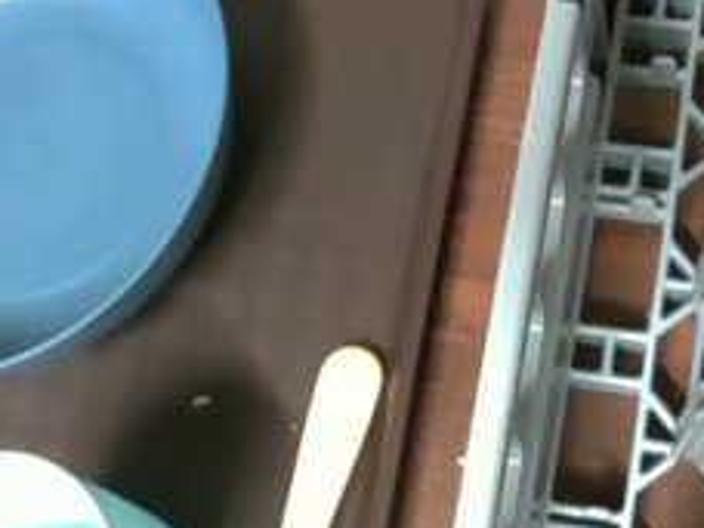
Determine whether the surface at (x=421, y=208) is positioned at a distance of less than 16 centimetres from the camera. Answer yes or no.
No

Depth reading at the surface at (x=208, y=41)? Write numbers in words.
Thirty-eight centimetres

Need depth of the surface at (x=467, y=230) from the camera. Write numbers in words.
Thirty-seven centimetres

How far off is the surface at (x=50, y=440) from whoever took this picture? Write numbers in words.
Thirty-eight centimetres

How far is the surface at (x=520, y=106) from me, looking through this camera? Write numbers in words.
Thirty-eight centimetres

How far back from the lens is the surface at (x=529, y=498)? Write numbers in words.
Twenty-nine centimetres

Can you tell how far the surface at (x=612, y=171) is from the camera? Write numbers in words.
Thirty-six centimetres

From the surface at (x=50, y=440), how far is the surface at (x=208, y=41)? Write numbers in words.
Sixteen centimetres

